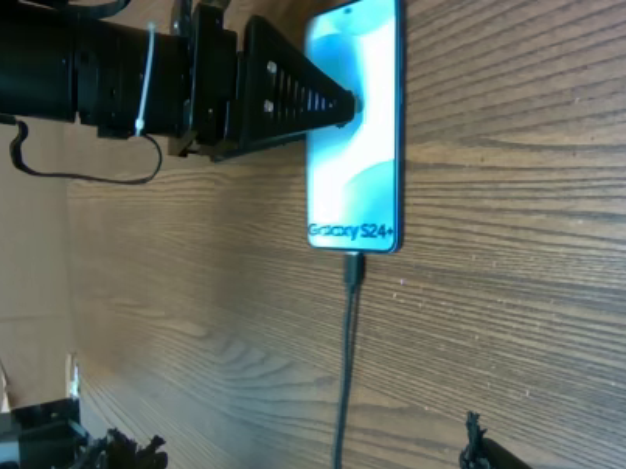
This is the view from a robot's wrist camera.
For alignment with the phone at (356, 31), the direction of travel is right.
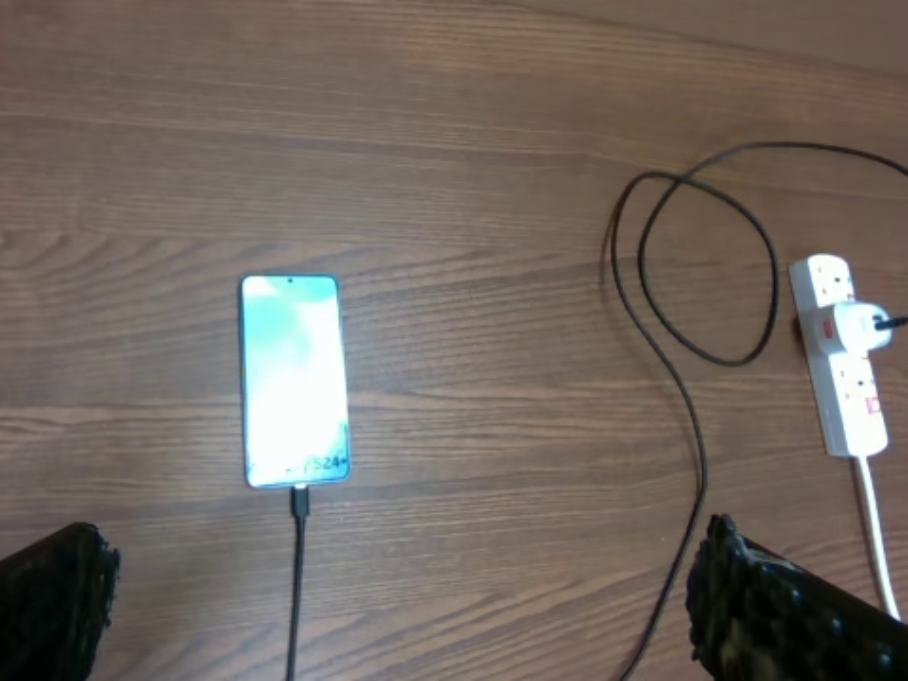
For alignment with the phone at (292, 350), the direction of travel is left.
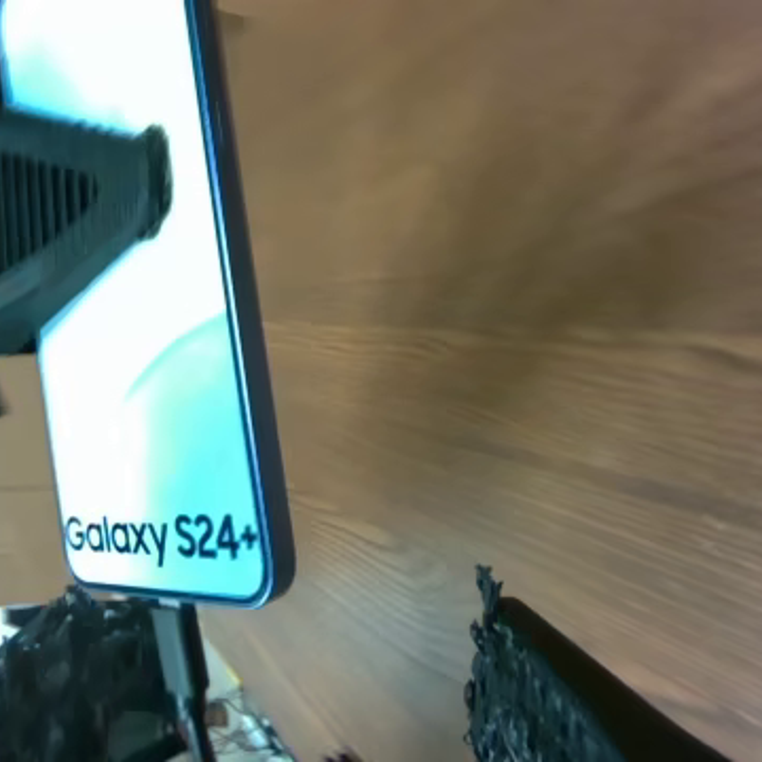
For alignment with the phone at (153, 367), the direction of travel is left.
